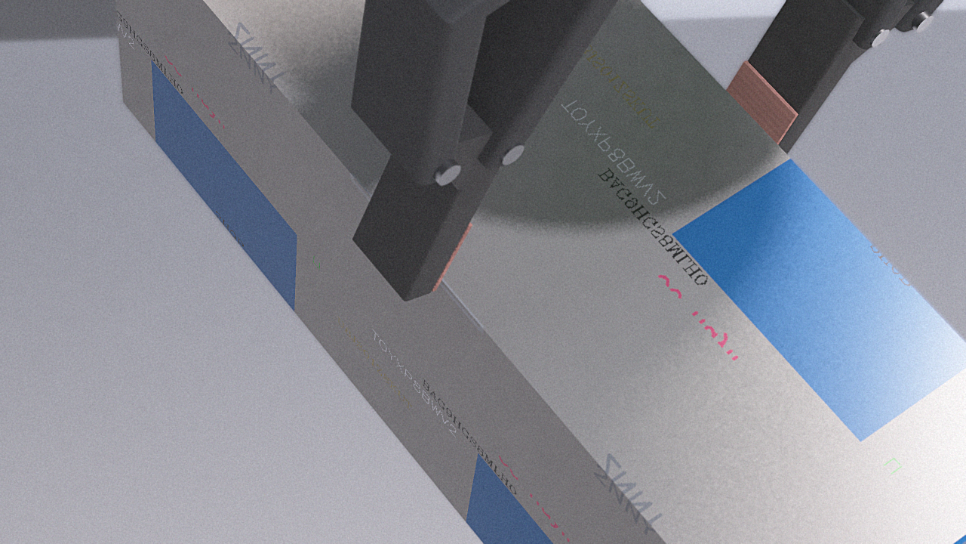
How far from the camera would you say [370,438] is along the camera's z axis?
4.283ft

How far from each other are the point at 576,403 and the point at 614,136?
0.186 feet

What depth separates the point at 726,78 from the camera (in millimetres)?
3397

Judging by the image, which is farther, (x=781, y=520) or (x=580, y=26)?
(x=781, y=520)

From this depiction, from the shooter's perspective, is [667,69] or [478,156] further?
[667,69]

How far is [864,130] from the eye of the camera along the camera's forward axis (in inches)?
107.21

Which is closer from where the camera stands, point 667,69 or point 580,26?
point 580,26

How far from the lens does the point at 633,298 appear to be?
446 mm

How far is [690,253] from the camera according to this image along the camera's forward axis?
45.2cm

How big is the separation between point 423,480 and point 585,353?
0.781 meters

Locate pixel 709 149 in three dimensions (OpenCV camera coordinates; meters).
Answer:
(0.042, -0.023, 0.464)

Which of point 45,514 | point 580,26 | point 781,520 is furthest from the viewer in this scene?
point 45,514

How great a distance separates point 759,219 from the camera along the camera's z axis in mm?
457

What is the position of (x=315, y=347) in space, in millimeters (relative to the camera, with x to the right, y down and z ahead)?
(-104, 47, 1553)

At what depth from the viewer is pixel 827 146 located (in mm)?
2581

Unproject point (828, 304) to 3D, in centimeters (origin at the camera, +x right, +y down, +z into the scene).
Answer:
(6.2, 0.6, 44.8)

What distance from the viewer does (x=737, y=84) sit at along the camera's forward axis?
1.659 ft

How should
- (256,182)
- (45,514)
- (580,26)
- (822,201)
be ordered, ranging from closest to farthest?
1. (580,26)
2. (822,201)
3. (256,182)
4. (45,514)

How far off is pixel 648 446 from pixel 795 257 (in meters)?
0.049

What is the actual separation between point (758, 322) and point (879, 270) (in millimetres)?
26

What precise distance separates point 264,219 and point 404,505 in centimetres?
67.1

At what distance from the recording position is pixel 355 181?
45.5 cm

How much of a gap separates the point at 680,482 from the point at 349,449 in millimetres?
863
